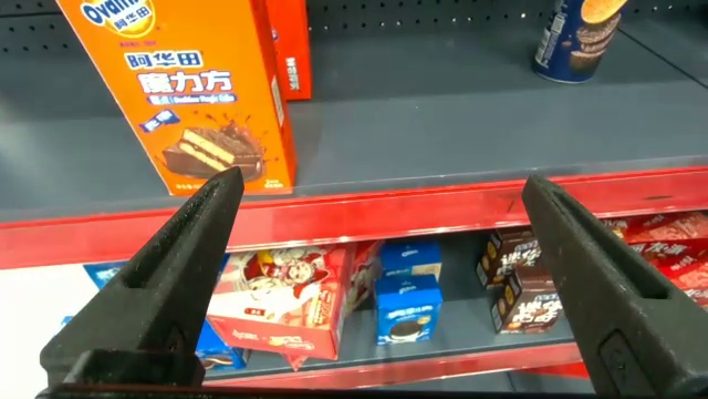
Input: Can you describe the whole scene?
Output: Two dark gripper fingers reach toward grey shelves with red front edges. The upper shelf holds an orange box with a picture of a chocolate-covered cake, a red-orange box behind it and a dark blue can. The lower shelf holds blue boxes, a red and white package, brown boxes and some red packets.
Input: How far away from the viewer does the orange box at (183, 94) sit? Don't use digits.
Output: twenty-one centimetres
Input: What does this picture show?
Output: A robot gripper's two dark fingers are in front of store-style shelves holding packaged snacks.
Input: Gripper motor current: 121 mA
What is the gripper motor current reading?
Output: 121 mA
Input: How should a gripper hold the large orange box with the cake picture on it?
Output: Gently by its sides, without crushing it.
